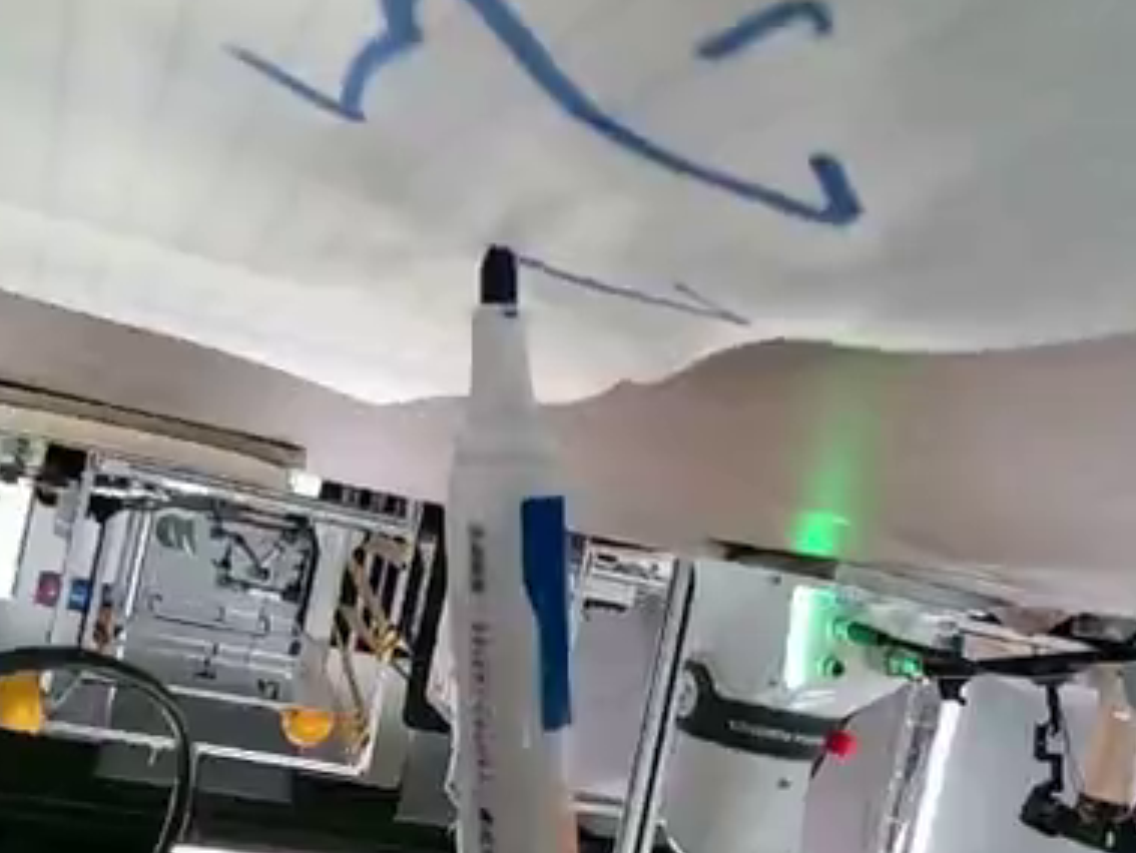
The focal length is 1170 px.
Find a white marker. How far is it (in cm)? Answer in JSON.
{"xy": [509, 509], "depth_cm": 12.6}
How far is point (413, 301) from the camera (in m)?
0.160
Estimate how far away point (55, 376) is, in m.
0.596
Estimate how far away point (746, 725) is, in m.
0.854
